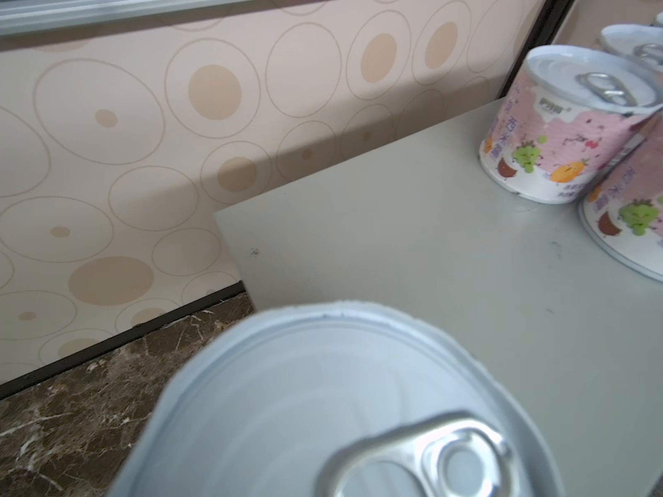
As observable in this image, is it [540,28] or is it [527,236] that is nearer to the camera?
[527,236]

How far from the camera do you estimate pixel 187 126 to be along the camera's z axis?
328 mm

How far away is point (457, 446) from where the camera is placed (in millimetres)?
92

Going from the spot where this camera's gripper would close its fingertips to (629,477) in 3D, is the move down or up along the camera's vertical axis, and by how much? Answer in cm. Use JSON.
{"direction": "down", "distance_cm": 3.0}

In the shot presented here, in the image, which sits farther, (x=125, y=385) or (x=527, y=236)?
(x=125, y=385)

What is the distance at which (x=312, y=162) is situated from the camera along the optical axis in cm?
45.9

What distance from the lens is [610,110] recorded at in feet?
0.46

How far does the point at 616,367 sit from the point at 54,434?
625mm

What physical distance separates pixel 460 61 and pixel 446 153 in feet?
1.14

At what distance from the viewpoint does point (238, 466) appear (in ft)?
0.24

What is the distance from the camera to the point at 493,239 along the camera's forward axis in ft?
0.55

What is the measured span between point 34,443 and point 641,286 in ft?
2.23

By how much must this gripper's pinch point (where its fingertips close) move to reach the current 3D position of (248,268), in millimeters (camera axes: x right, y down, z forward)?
(-44, -41, 56)

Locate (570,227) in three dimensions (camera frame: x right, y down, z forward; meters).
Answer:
(0.151, -0.012, 0.175)

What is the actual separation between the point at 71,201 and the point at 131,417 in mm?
299

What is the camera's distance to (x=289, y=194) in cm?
18.3

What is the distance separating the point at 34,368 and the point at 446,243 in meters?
0.66

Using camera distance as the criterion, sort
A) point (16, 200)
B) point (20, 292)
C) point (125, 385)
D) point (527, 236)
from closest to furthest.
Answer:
point (527, 236)
point (16, 200)
point (20, 292)
point (125, 385)

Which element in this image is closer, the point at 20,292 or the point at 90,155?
the point at 90,155

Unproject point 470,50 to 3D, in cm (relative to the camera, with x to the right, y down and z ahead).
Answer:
(22.3, -29.9, 44.8)

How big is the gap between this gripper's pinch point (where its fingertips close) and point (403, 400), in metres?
0.03

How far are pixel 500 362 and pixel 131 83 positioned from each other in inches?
14.66

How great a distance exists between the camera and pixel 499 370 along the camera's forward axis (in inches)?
4.87

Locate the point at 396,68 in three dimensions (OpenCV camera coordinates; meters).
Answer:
(0.095, -0.247, 0.407)

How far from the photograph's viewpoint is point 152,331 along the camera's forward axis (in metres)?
0.50

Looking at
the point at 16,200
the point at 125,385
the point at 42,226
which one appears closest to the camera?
the point at 16,200

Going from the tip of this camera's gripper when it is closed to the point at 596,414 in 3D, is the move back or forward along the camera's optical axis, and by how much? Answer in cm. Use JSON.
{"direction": "forward", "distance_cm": 2.1}
